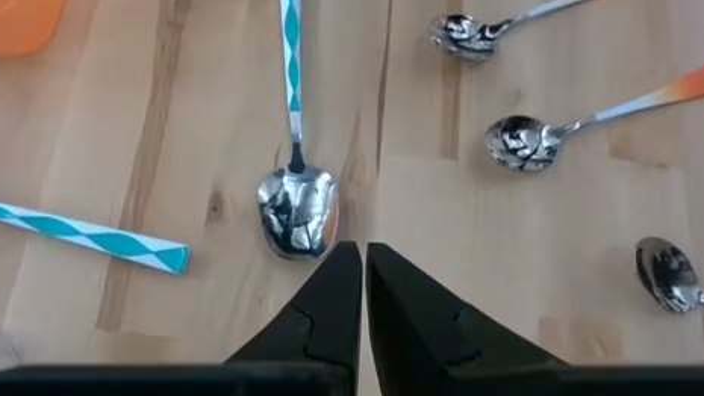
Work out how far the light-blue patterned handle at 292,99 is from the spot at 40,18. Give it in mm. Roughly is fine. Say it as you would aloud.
One hundred forty-three millimetres.

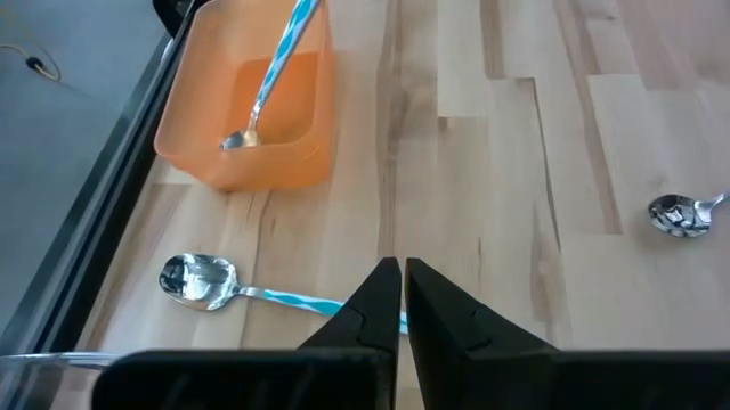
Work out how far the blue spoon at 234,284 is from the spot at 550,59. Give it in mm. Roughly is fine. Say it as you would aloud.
Three hundred forty-one millimetres.

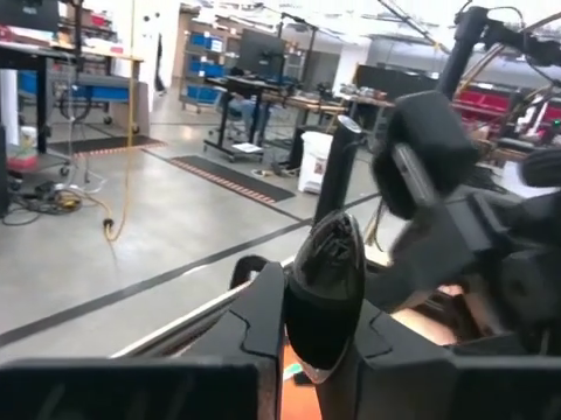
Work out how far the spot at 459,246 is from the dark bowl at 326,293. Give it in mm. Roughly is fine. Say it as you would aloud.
Eighty-eight millimetres.

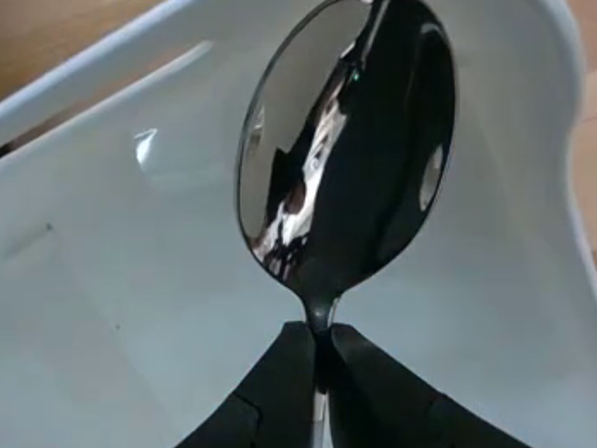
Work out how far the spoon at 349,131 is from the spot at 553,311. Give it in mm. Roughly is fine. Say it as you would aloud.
Ninety-three millimetres.

